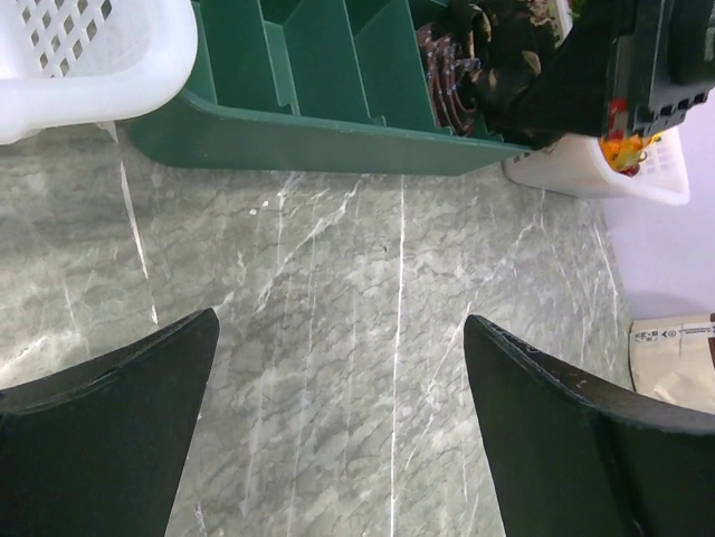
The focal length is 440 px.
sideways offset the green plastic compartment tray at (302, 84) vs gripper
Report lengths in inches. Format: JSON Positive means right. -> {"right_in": -1.3}
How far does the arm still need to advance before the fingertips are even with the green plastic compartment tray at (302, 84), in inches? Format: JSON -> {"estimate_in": 8.0}
